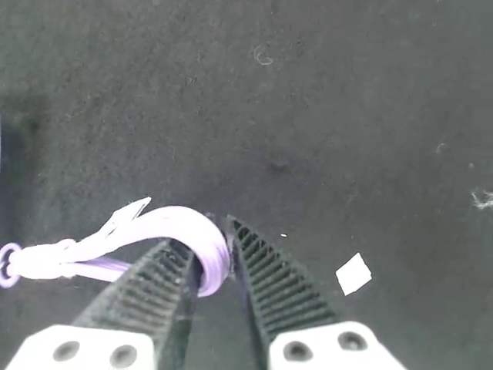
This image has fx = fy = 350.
Edge to edge, the small white scrap at 353,275 spans 0.02 meters.
